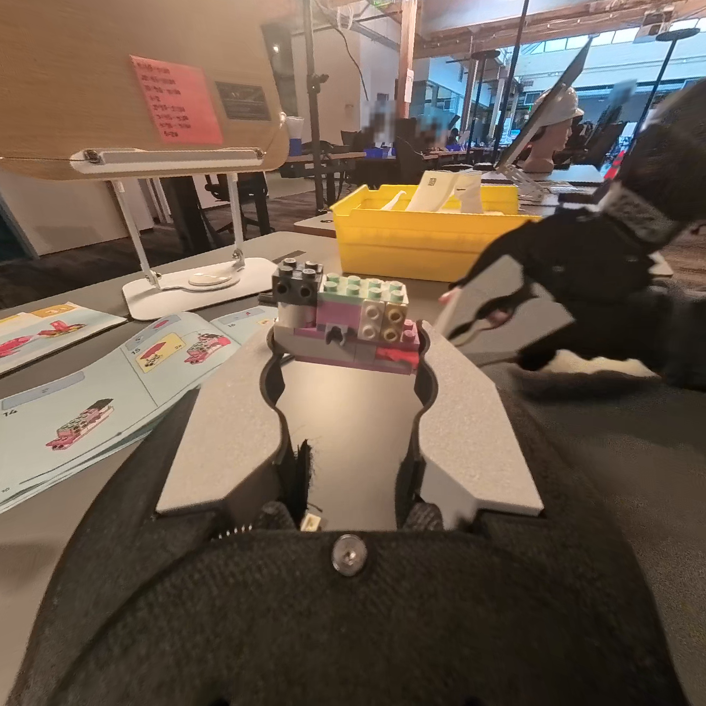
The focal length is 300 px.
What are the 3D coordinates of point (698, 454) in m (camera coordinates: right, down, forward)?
(0.234, 0.069, 0.201)

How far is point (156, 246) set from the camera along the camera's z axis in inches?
121.09

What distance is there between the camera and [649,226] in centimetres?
17.3

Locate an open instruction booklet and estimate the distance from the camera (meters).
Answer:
(95, 401), 0.241 meters

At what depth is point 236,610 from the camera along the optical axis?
44 millimetres

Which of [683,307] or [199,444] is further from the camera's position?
[683,307]

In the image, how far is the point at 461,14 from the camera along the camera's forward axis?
14.936 ft

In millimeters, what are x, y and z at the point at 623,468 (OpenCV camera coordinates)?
(176, 75, 192)

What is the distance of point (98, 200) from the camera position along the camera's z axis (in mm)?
3144

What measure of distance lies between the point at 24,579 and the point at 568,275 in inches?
13.41

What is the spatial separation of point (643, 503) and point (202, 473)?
23.8cm

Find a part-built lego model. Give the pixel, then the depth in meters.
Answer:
(343, 317), 0.107 meters

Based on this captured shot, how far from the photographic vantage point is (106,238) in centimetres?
328.3

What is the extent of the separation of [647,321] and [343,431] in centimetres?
24.6

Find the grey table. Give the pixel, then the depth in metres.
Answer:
(343, 401), 0.244 metres

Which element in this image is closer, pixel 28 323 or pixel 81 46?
pixel 81 46

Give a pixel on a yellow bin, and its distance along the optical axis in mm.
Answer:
(420, 241), 423 mm

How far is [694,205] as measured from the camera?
140mm

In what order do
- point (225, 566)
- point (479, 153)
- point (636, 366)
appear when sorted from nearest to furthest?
point (225, 566) < point (636, 366) < point (479, 153)

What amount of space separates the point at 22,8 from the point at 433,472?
1.607 feet

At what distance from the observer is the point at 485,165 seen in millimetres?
1936
